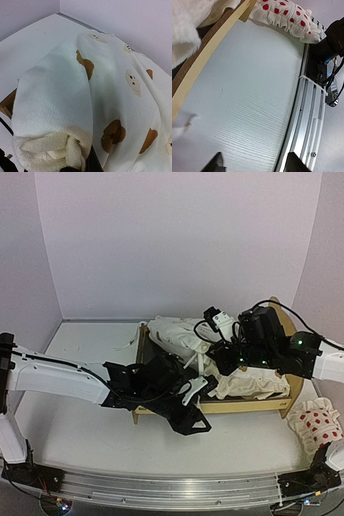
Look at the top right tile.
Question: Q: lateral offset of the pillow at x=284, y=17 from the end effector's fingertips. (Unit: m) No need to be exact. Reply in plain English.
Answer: For the fingers to line up with the pillow at x=284, y=17, the hand should shift 0.08 meters right.

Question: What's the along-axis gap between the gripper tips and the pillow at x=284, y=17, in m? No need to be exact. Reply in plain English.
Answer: To be level with the pillow at x=284, y=17, the gripper must still advance 0.33 meters.

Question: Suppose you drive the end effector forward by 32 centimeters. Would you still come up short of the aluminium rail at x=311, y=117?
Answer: no

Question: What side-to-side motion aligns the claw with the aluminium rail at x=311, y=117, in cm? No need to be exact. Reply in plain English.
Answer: The off-center distance of the aluminium rail at x=311, y=117 from the gripper centerline is 12 centimeters right.

